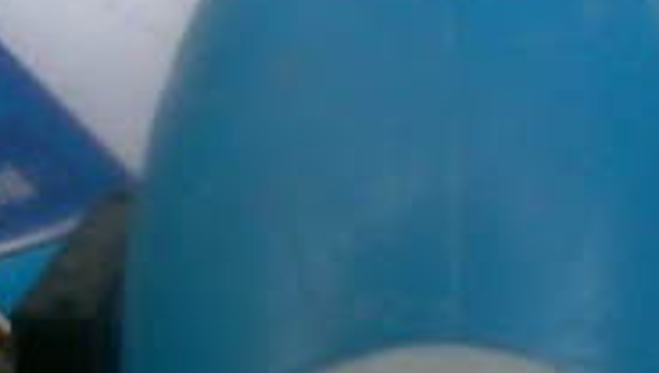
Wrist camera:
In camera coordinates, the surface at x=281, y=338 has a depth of 6.8 centimeters.
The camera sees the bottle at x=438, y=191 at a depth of 6.8 centimeters.
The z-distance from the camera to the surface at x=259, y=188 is 7.1 centimeters.
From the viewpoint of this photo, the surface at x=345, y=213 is 6.8 centimeters away.
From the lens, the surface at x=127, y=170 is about 41.1 centimeters away.
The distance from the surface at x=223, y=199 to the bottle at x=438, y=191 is 2.0 centimeters.
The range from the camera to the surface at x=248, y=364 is 6.8 centimeters.
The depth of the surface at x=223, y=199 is 7.2 centimeters.
